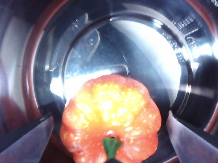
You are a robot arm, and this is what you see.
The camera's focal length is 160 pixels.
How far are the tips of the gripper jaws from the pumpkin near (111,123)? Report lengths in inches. 1.3 in away.
